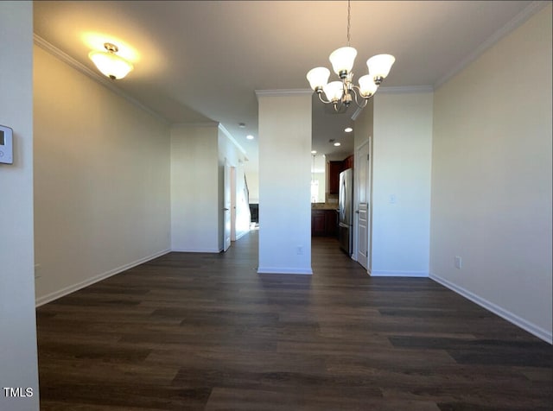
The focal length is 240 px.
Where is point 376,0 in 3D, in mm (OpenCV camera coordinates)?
(812, -1670, 1916)

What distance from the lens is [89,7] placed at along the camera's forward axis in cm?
203

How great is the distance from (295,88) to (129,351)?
353 centimetres

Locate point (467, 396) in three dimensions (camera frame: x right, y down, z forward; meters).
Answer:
(1.10, 1.10, 1.35)

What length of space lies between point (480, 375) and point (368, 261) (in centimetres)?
219

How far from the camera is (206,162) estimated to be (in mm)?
5059

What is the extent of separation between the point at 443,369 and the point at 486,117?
96.7 inches

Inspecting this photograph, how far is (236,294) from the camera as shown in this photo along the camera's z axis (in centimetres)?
281

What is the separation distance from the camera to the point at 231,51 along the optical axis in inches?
102

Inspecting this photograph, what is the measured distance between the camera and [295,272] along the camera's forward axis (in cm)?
363

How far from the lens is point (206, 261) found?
4.37m

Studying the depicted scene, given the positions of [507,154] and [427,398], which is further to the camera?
[507,154]

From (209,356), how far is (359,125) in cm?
415

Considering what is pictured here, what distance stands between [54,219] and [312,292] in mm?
3084

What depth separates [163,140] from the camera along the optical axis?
4.86 metres

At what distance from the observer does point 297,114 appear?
11.7 feet

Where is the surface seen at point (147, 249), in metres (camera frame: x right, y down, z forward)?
(-2.37, 0.82, 4.32)

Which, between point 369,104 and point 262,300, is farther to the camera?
point 369,104

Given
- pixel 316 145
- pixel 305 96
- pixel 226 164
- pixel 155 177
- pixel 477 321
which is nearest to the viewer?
pixel 477 321

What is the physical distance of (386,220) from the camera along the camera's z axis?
347 centimetres

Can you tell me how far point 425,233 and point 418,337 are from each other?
193 cm

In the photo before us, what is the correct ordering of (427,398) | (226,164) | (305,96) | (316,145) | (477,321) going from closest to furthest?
(427,398) < (477,321) < (305,96) < (226,164) < (316,145)

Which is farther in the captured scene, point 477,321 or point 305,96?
point 305,96
